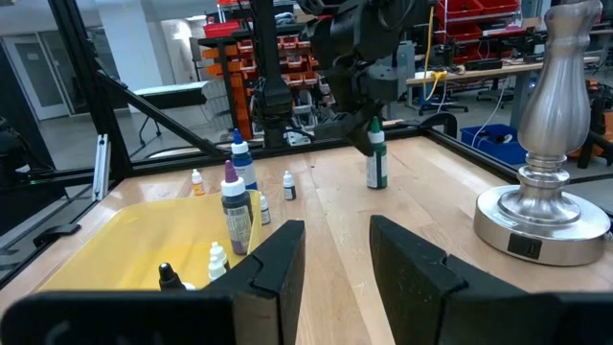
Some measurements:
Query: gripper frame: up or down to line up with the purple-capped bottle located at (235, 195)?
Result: Move the gripper down.
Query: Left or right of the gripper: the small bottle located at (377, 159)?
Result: Right, that's it.
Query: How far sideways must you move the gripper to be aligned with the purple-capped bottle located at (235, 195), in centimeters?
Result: Around 9.4 cm left.
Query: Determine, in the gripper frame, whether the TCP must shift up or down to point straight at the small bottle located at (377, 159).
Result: It's down in the gripper's frame.
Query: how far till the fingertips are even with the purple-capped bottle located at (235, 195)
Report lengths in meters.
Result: Something like 0.222 m.
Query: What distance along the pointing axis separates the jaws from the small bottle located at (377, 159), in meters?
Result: It's 0.390 m.
